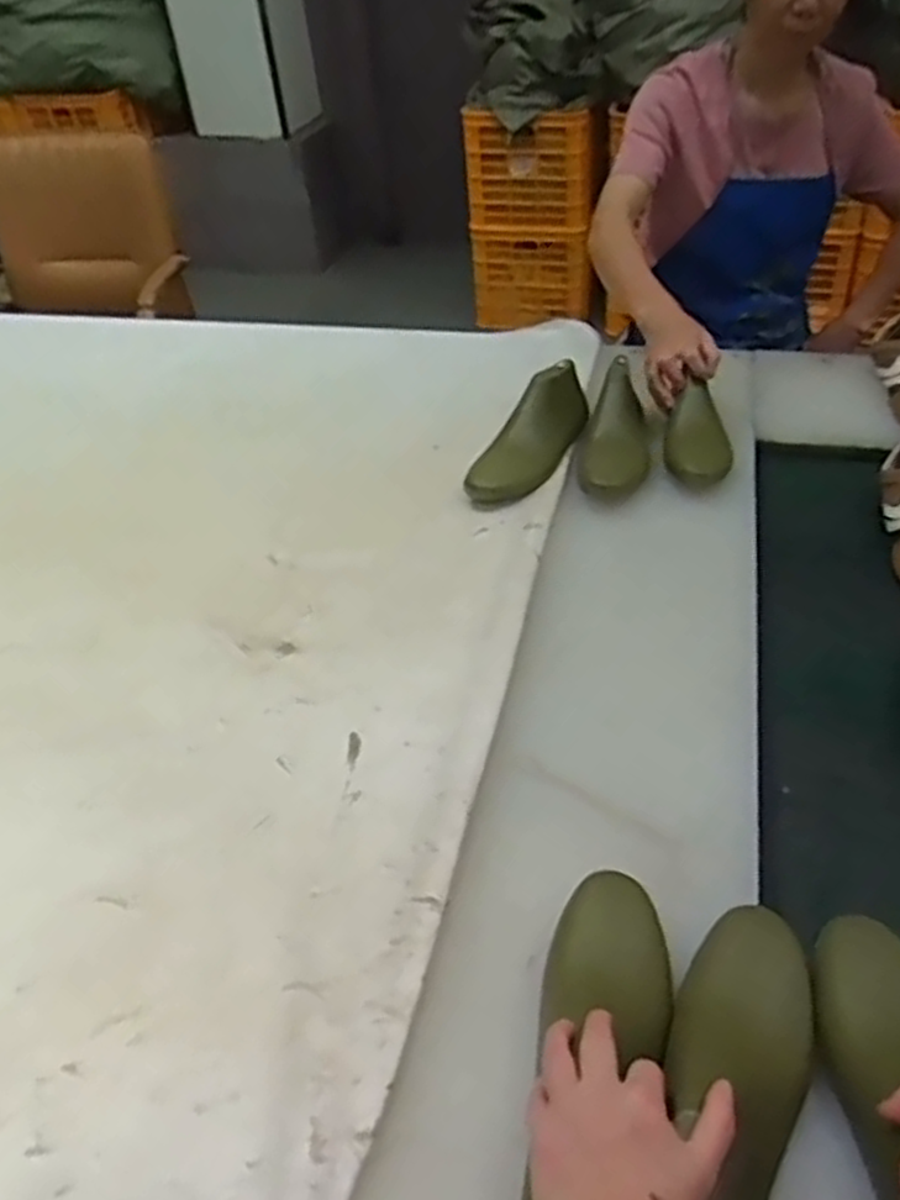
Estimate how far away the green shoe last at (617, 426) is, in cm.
116.3
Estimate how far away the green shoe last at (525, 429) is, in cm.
117.3
